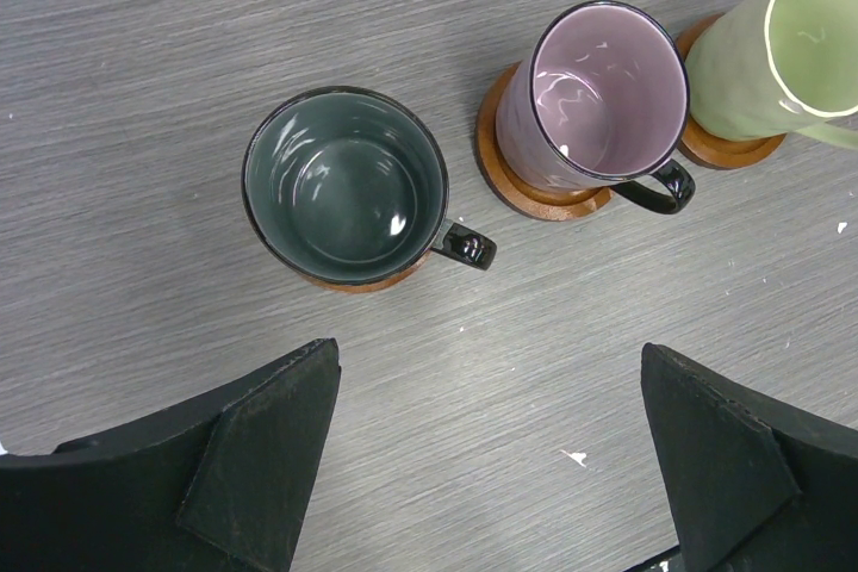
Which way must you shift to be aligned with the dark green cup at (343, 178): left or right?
left

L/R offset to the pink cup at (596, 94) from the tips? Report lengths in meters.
right by 0.068m

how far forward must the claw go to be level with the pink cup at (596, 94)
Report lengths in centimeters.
about 23.0cm

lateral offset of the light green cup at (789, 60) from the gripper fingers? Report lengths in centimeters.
right by 19.5cm

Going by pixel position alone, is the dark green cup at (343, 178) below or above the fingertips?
above

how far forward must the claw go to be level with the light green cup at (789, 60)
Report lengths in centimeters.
about 24.8cm

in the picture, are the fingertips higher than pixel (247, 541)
yes

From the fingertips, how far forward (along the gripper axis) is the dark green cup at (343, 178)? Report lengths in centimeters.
about 16.5cm

